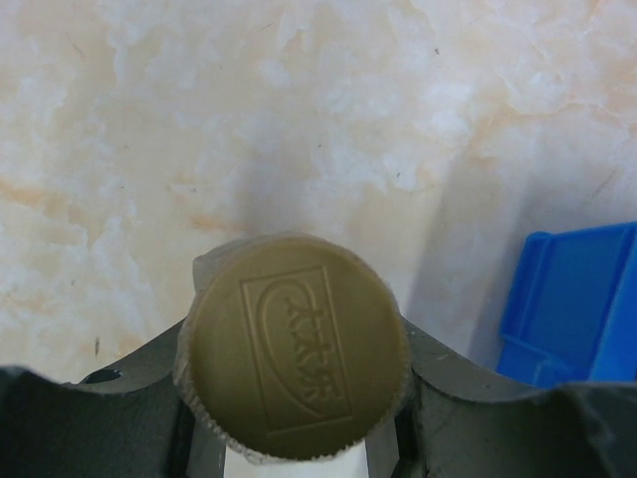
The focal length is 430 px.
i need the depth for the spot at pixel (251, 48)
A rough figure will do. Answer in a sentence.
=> The camera is 22 centimeters from the spot at pixel (251, 48).
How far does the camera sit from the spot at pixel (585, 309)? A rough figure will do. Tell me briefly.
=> Around 16 centimeters.
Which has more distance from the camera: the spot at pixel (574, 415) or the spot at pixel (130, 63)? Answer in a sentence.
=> The spot at pixel (130, 63) is deeper.
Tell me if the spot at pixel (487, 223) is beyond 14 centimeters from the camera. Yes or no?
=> yes
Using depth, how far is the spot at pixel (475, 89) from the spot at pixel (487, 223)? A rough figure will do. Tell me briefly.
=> Around 7 centimeters, point to point.
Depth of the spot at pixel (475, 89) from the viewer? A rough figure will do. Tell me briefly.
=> 22 centimeters from the camera.
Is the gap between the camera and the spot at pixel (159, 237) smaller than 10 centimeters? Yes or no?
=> no
